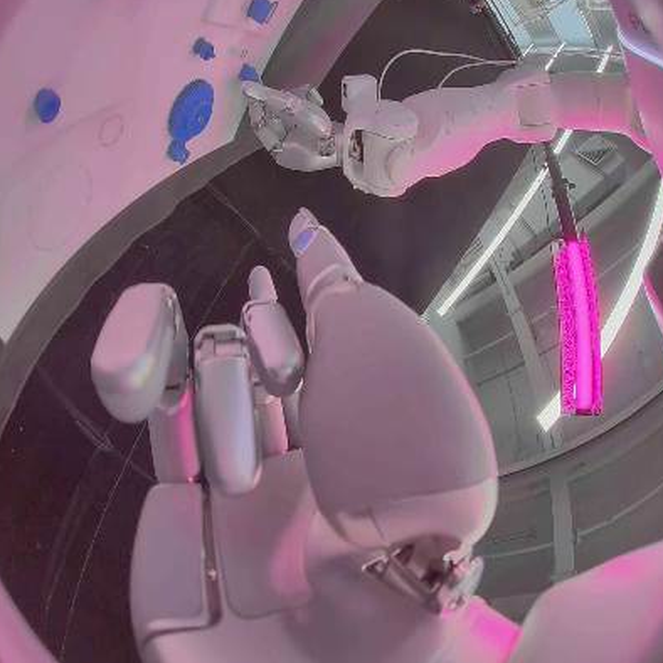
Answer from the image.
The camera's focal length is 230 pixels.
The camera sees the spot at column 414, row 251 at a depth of 46 in.
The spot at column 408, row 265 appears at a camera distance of 47 in.
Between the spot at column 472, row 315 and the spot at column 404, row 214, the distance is 92 in.
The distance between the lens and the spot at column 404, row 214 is 42 in.
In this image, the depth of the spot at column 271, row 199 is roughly 37 in.
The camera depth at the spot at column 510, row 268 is 98 in.
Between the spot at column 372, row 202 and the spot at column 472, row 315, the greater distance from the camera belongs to the spot at column 472, row 315.
